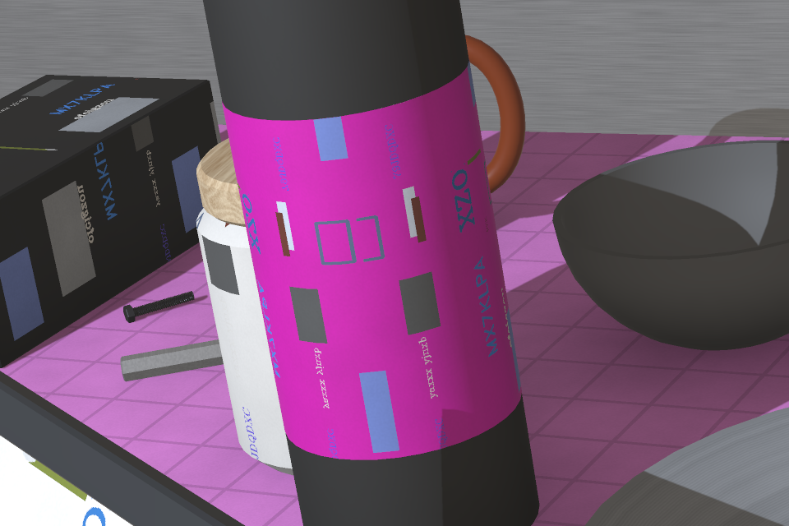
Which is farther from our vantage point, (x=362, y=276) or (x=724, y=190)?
(x=724, y=190)

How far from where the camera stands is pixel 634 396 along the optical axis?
979mm

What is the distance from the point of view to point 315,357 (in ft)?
2.824

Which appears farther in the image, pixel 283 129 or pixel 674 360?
pixel 674 360

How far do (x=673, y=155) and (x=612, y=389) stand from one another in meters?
0.116

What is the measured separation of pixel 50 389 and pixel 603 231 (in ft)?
0.710

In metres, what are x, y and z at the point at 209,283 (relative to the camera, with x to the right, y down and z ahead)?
(-0.062, 0.007, 0.957)

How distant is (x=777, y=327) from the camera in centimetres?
98.3

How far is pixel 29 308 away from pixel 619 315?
0.822 ft

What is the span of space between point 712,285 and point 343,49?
19.9cm

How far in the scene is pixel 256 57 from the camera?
0.829 metres

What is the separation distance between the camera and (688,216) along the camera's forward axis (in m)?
1.064

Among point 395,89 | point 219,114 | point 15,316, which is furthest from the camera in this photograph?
point 219,114

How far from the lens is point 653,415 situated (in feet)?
3.155

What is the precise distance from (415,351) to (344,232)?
44 mm

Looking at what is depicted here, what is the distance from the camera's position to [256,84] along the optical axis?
0.833m

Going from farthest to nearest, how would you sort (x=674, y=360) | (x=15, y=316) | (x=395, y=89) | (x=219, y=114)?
1. (x=219, y=114)
2. (x=15, y=316)
3. (x=674, y=360)
4. (x=395, y=89)

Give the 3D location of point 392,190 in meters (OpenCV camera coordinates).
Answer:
(-0.001, -0.021, 0.837)

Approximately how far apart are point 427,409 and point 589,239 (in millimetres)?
198

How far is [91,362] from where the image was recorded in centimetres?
109.2

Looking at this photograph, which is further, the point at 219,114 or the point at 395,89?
the point at 219,114

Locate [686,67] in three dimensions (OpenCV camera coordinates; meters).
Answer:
(0.142, -0.095, 1.385)

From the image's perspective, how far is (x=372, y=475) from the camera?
2.850ft
